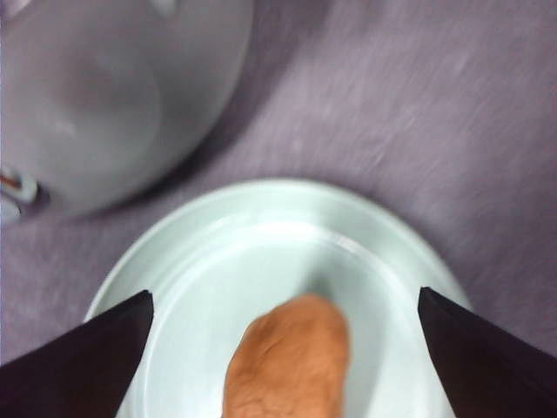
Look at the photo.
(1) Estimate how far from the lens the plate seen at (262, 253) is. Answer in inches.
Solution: 8.7
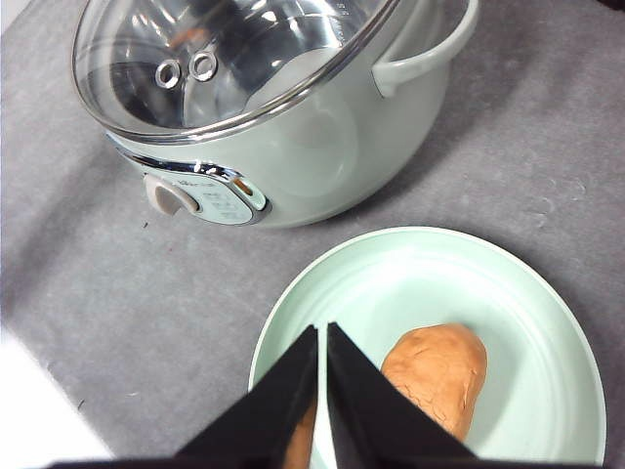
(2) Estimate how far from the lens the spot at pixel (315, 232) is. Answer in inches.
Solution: 13.6
